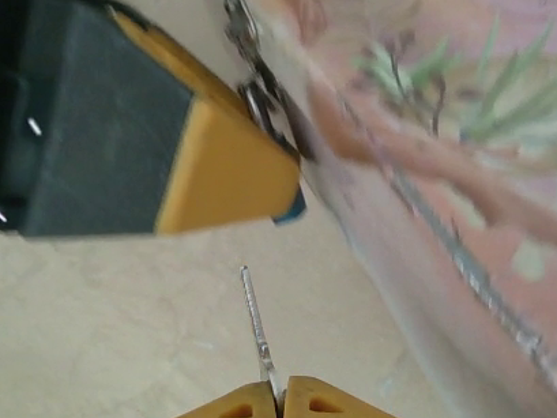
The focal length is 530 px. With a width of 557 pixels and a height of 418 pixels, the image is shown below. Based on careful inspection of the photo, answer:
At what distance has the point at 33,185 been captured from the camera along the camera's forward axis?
11.2 cm

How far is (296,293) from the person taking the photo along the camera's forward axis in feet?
0.83

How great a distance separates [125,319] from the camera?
303mm

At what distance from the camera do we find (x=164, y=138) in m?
0.12

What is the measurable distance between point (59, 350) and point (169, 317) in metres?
0.09

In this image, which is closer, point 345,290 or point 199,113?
point 199,113

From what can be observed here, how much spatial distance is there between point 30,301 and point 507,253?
1.123 ft

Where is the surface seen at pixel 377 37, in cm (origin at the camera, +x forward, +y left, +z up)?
(11.7, -2.2, 3.8)

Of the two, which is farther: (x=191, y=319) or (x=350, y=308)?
(x=191, y=319)

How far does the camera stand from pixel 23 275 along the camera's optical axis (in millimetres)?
374

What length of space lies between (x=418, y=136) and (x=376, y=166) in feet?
0.03

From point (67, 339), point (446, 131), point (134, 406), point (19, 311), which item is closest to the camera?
point (446, 131)

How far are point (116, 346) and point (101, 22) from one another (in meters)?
0.23

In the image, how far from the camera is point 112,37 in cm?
11.7

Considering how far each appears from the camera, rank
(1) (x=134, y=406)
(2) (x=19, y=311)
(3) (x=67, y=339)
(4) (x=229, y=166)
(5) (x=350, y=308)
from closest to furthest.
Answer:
(4) (x=229, y=166) < (5) (x=350, y=308) < (1) (x=134, y=406) < (3) (x=67, y=339) < (2) (x=19, y=311)

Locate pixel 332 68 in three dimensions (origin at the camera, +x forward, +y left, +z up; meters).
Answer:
(0.116, -0.012, 0.030)

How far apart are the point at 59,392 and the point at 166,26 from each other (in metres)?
0.27

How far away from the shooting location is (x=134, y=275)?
314 mm

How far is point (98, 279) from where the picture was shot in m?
0.33

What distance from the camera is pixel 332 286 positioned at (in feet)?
0.80

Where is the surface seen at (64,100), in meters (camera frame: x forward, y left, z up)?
(0.112, 0.045, 0.023)

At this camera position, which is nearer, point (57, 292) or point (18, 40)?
point (18, 40)

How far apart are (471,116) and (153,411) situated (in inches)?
8.96
